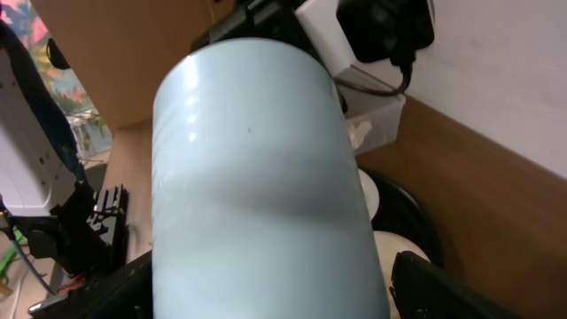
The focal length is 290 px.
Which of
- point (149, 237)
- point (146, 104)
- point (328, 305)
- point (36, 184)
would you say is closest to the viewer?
point (328, 305)

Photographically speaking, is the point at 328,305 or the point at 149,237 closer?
the point at 328,305

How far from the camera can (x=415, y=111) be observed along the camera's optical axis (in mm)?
709

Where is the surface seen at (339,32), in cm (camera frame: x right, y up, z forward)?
(3.5, 7.6, 17.2)

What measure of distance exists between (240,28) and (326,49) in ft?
0.183

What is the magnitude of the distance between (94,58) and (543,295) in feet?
3.418

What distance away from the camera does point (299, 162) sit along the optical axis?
0.075m

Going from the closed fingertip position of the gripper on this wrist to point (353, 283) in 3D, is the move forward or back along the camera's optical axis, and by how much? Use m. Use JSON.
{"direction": "back", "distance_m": 0.027}

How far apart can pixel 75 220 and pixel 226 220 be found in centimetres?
43.2

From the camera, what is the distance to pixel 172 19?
77.5 cm

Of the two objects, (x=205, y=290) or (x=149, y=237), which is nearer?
(x=205, y=290)

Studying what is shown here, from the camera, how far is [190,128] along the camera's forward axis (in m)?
0.081

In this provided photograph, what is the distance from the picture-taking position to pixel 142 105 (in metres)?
0.894

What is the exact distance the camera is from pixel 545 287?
1.150 ft

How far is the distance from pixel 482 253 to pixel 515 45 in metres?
0.358

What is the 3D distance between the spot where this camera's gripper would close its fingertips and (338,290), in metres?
0.033

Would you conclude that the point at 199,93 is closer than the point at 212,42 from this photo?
Yes

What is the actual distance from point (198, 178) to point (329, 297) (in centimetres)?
4.2

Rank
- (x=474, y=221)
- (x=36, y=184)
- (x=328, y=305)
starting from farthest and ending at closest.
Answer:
(x=474, y=221) → (x=36, y=184) → (x=328, y=305)

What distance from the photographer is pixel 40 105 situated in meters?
0.340

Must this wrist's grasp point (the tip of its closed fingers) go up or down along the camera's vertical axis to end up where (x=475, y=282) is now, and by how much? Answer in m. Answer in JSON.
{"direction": "down", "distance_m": 0.124}

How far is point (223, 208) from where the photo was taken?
69mm

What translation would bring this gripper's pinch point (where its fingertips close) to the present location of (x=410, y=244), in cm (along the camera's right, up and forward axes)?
(14.9, -6.3, 23.3)

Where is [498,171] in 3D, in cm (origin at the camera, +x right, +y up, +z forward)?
(38.9, -2.2, 51.0)

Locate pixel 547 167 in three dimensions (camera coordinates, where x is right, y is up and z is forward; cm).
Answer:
(46.2, -1.4, 49.5)

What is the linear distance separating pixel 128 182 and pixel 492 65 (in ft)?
2.610

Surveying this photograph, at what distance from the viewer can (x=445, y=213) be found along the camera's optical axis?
1.510 ft
